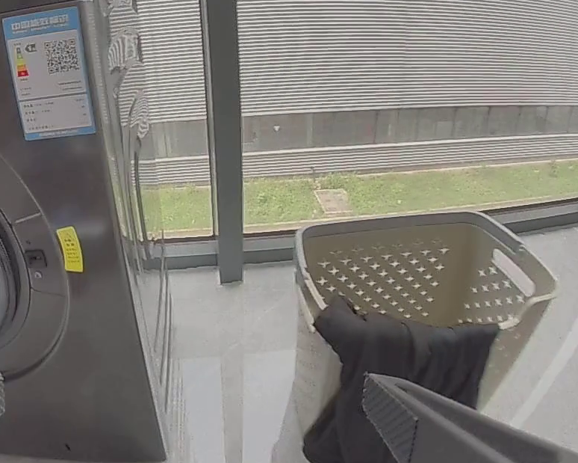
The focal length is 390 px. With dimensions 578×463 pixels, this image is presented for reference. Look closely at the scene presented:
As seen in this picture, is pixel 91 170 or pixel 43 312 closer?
pixel 91 170

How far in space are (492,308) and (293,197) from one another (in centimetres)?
61.7

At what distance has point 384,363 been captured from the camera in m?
0.458

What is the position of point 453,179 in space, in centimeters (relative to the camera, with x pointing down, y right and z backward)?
(-15.7, 53.9, -126.6)

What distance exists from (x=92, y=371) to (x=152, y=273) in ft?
0.563

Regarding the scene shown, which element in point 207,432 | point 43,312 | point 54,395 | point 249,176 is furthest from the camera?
point 249,176

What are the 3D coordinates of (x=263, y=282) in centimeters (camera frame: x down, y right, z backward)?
(14.0, -6.7, -108.2)

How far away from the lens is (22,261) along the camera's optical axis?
354 mm

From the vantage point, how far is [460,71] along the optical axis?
106.7 centimetres

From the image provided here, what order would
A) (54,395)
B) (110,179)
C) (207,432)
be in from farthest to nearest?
(207,432)
(54,395)
(110,179)

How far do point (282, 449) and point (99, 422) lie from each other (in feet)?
1.096

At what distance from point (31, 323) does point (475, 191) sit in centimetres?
133.6

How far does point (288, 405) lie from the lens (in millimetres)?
767

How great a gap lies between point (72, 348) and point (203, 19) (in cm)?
68.6

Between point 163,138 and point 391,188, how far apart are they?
27.54 inches

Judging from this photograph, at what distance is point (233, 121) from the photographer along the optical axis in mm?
838

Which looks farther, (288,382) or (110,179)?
(288,382)

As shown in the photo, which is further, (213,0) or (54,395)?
(213,0)

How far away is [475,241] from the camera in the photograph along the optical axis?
73.5 centimetres

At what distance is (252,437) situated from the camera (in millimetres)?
696

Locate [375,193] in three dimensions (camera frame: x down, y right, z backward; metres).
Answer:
(-0.112, 0.267, -1.214)

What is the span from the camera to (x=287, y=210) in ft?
3.816

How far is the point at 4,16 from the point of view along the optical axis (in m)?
0.224
